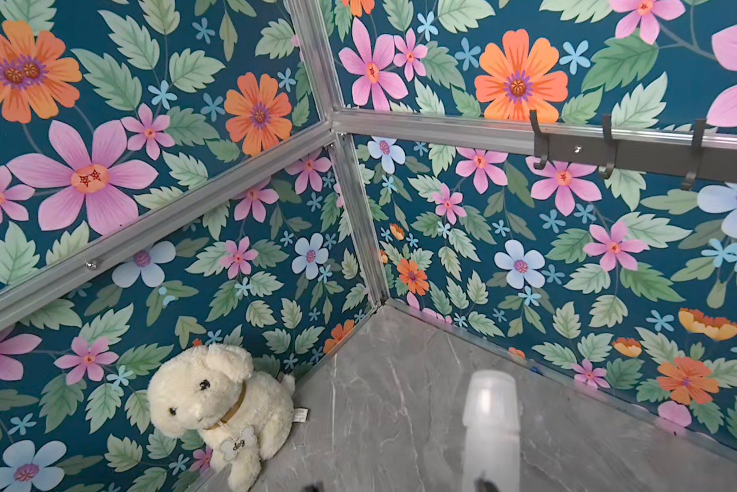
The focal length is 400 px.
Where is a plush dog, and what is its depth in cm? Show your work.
Pixel: (208, 392)
Edges: (166, 361), (280, 447)
Span in the image = sqrt((280 - 166)**2 + (447 - 361)**2) = 143 px
Actual span ~ 22.6 cm
Depth = focal length * actual span / span in the image = 400 * 22.6 / 143 = 63.2 cm
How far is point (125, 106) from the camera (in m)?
0.50
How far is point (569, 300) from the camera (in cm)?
61.4
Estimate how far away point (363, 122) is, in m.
0.68
